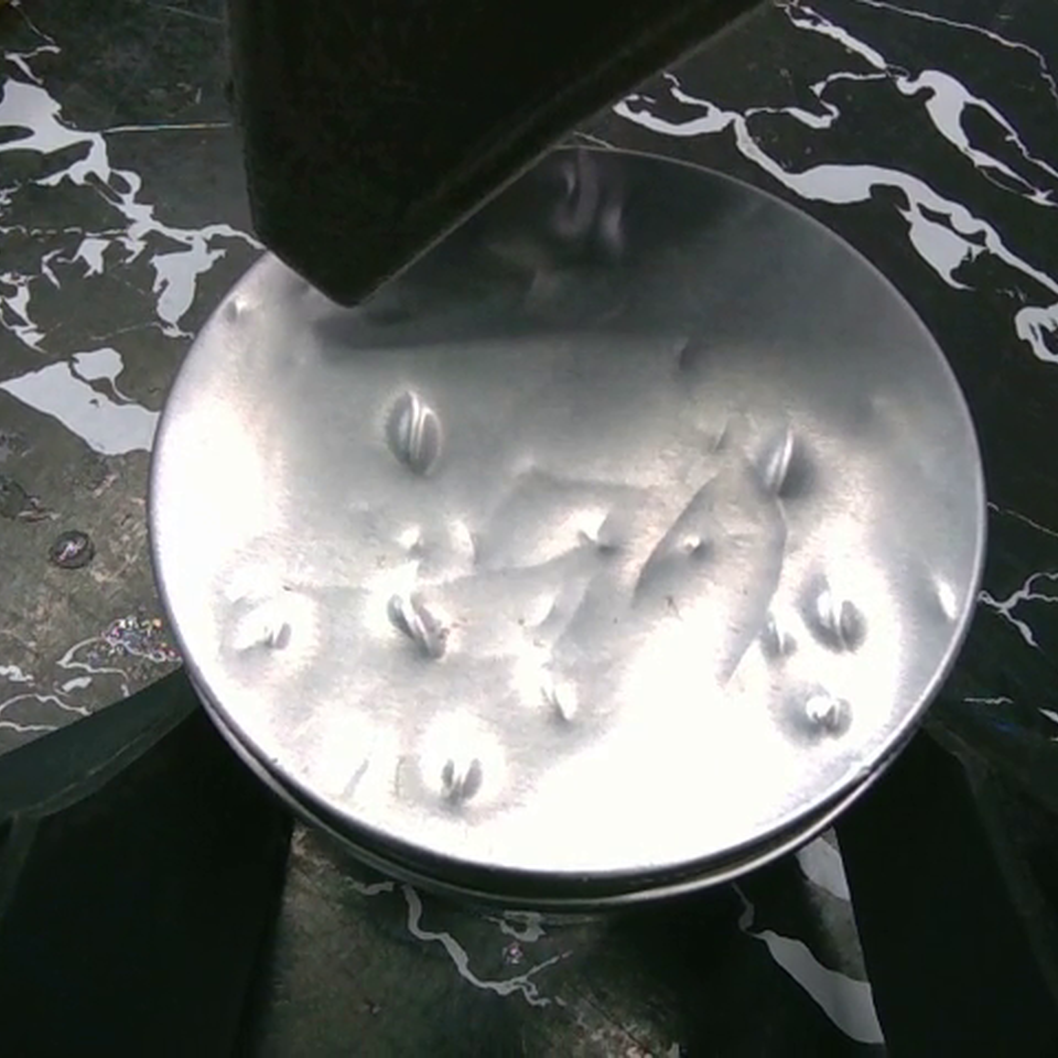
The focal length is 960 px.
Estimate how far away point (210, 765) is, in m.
0.090
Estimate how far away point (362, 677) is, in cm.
8.3
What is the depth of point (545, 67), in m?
0.074
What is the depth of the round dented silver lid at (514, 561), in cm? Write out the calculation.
True size ≈ 7.8 cm
Endpoints: (195, 679), (960, 397)
Size in the image = √((960 − 195)² + (679 − 397)²) = 815 px
Depth = focal length × true size / size in the image = 960 × 7.8 / 815 = 9.2 cm
